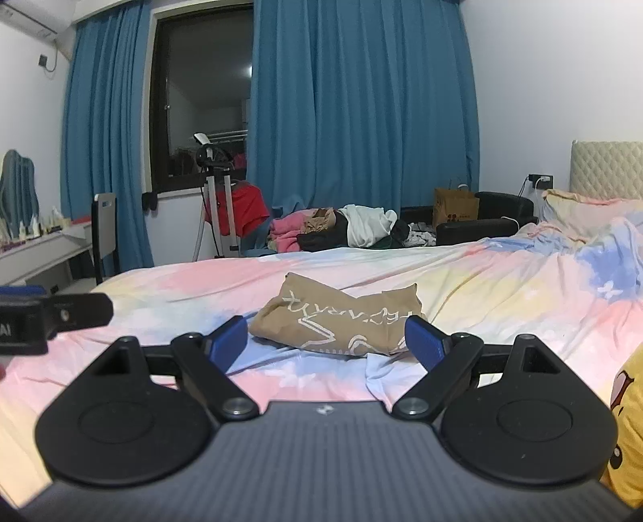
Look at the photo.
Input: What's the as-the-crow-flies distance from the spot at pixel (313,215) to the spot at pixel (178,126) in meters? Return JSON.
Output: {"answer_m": 1.20}
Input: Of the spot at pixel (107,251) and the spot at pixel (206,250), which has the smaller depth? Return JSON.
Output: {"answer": "spot at pixel (107,251)"}
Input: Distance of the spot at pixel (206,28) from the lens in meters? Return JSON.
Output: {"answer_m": 1.64}
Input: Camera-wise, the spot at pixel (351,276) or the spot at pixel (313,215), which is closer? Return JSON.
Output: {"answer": "spot at pixel (351,276)"}
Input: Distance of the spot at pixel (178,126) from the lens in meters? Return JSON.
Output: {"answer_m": 1.83}
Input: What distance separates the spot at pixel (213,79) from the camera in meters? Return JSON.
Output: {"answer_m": 1.77}
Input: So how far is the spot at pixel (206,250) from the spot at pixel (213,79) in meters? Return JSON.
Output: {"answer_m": 1.22}
